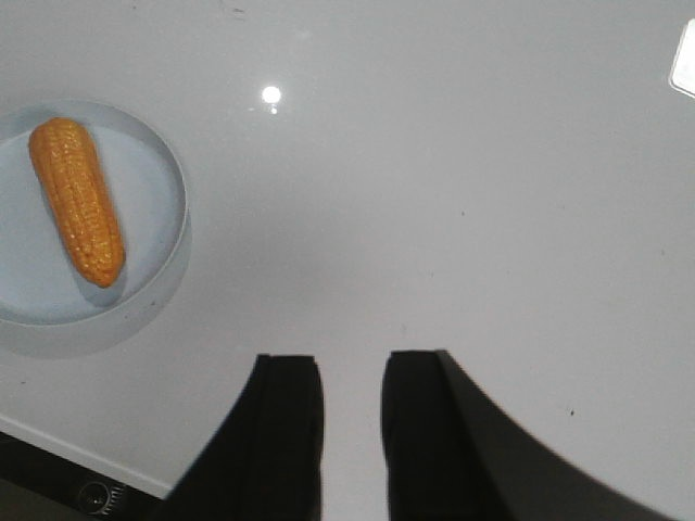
**Depth of point column 189, row 281 from the viewer?**
42.8 cm

**How much distance separates the camera from point column 285, row 25?**
50.1 cm

**What distance is point column 469, row 230 from the camera at?**
46.9 cm

